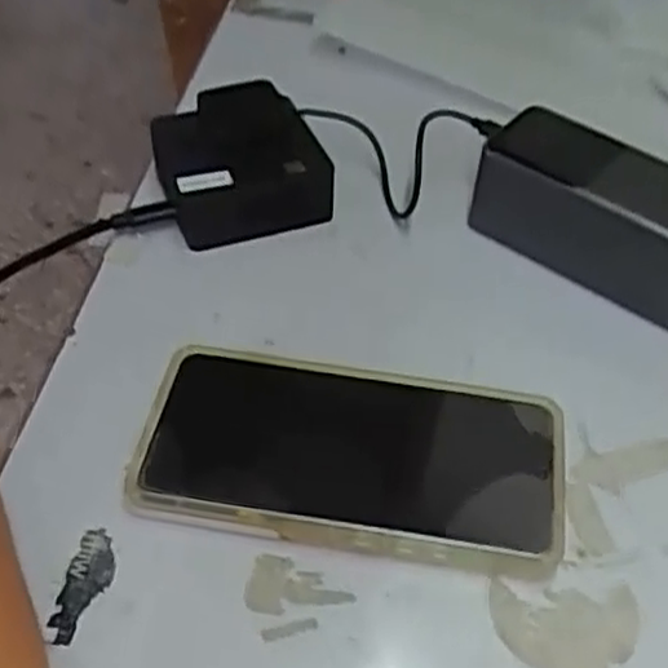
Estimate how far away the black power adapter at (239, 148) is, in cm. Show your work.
Edges: (160, 185), (323, 147)
Physical span parallel to the image plane: about 8.5 cm
Span in the image = sqrt((323 - 160)^2 + (185 - 147)^2) = 167 px
Focal length: about 900 px
Distance = focal length * physical span / span in the image = 900 * 8.5 / 167 = 45.8 cm
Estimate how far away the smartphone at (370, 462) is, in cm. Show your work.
Edges: (144, 426), (563, 492)
Physical span parallel to the image plane: about 17.1 cm
Span in the image = sqrt((563 - 144)^2 + (492 - 426)^2) = 424 px
Distance = focal length * physical span / span in the image = 900 * 17.1 / 424 = 36.3 cm
